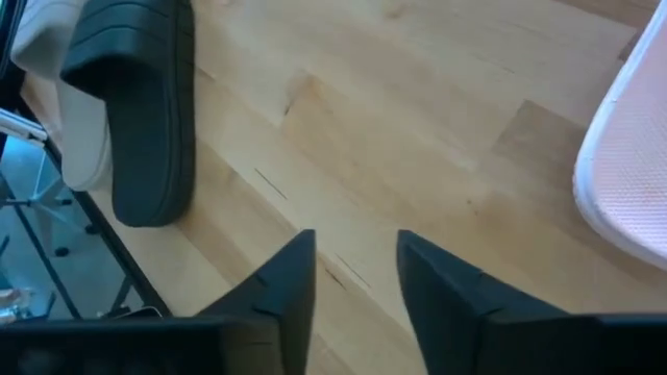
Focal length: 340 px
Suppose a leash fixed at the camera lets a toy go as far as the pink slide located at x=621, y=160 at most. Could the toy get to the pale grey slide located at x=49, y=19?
no

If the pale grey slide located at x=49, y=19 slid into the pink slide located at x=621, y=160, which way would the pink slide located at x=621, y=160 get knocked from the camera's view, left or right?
right

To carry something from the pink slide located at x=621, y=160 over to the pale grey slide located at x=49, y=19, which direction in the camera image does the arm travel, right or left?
left

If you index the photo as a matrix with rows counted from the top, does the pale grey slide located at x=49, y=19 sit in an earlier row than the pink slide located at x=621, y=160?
yes

